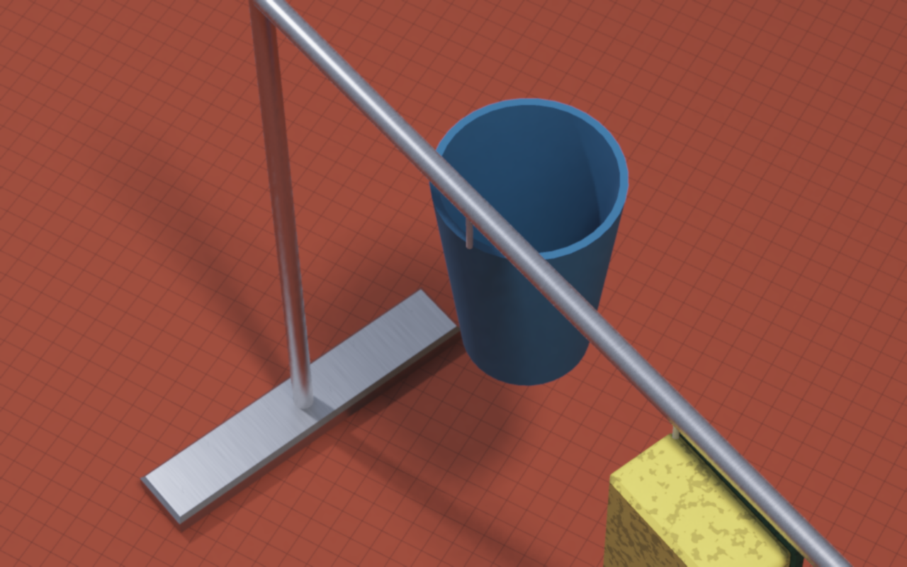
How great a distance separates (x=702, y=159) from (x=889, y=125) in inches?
3.66

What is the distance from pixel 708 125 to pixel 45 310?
1.081 ft

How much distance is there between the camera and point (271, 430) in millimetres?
1297

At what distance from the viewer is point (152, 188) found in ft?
4.548

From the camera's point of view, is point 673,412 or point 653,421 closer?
point 673,412

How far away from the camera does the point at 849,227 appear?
1.368 m

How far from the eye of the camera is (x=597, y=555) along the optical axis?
1.274 m

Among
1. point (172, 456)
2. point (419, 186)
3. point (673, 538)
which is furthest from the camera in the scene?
point (419, 186)

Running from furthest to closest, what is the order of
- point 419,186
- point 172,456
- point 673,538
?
point 419,186 > point 172,456 > point 673,538

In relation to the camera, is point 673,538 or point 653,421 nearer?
point 673,538

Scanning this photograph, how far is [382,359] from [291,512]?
0.273 ft

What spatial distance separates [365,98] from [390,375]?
30.1cm

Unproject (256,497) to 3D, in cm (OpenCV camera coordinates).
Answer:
(-8.8, 9.5, 129.2)

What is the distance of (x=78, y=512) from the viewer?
128.9 centimetres

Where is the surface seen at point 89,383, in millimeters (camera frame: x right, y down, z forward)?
(-166, 46, 1326)

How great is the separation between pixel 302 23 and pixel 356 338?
297 mm

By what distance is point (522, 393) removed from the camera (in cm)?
132.0

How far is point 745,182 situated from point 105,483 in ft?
1.104

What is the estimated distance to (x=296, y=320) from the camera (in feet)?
4.075

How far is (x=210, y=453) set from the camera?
1.291 m

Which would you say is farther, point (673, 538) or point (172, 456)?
point (172, 456)

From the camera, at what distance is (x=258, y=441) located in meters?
1.294

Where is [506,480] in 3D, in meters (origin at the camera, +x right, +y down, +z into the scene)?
(0.024, 0.088, 1.295)
